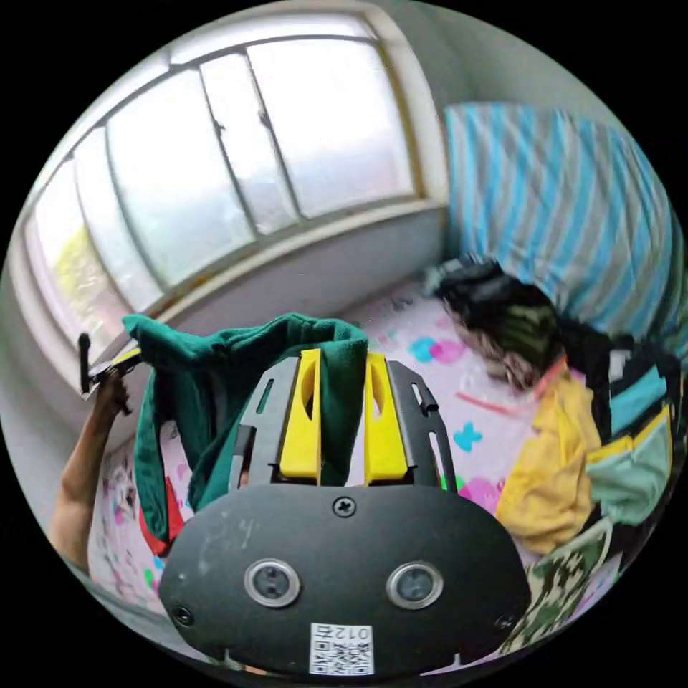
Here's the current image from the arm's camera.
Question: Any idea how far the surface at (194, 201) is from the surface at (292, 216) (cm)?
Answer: 49.2 cm

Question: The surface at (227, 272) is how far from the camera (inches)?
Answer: 31.9 in

